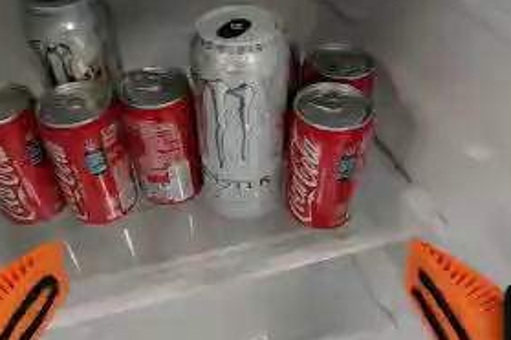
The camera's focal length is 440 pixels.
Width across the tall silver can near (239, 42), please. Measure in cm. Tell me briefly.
To fit around the tall silver can near (239, 42), the fingers should spread 6.0 cm.
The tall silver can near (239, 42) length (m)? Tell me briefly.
End to end, the tall silver can near (239, 42) spans about 0.158 m.
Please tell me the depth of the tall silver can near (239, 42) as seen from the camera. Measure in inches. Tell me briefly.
Along the camera's viewing axis, the tall silver can near (239, 42) is 10.3 in out.
